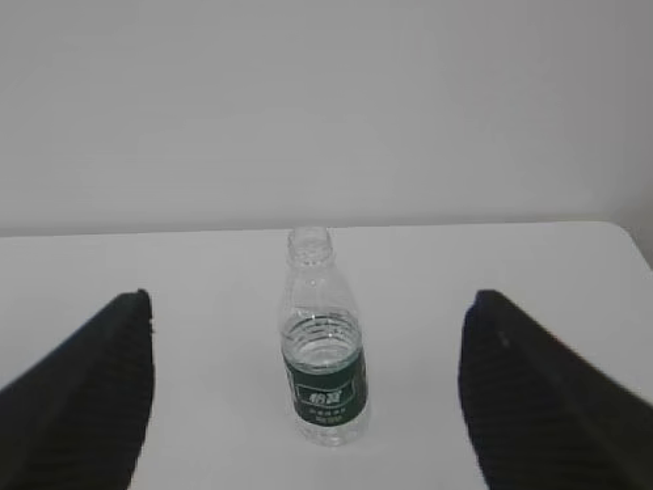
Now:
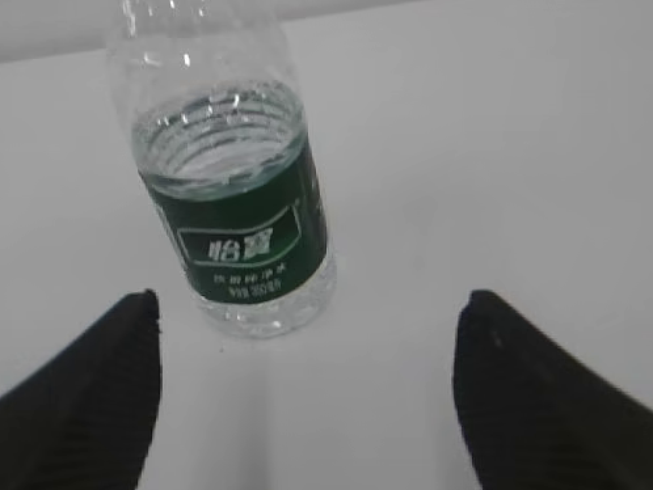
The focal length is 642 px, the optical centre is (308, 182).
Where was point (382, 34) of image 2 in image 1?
[417, 252]
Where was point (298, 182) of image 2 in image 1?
[356, 368]
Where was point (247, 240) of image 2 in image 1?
[329, 395]
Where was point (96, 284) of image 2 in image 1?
[238, 400]
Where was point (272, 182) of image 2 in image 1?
[344, 369]
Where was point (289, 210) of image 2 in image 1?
[350, 382]
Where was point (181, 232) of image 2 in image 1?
[298, 386]
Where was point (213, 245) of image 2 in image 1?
[312, 395]
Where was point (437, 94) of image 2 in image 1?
[445, 304]
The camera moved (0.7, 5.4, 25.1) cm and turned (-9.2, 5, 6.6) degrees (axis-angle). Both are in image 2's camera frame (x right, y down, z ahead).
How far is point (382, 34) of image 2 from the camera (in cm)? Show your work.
Match in image 1: (417, 252)
Lens distortion: small
Without the rotation = (417, 252) rotated by (9.2, -5, -6.6) degrees = (361, 139)
Shift in y = 139 − 34 = 105 px
Pixels from centre = 139 − 182 = -43 px
Depth = (focal length × move down − pixels from centre × move ahead) / shift = (642 × 5.4 − (-43) × 25.1) / 105 = (3466.8 − (-1079.3)) / 105 = 4546.1 / 105 = 43.3 cm
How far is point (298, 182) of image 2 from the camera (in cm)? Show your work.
Match in image 1: (356, 368)
Lens distortion: small
Without the rotation = (356, 368) rotated by (9.2, -5, -6.6) degrees = (314, 257)
Shift in y = 257 − 182 = 75 px
Pixels from centre = 257 − 182 = 75 px
Depth = (focal length × move down − pixels from centre × move ahead) / shift = (642 × 5.4 − 75 × 25.1) / 75 = (3466.8 − 1882.5) / 75 = 1584.3 / 75 = 21.1 cm
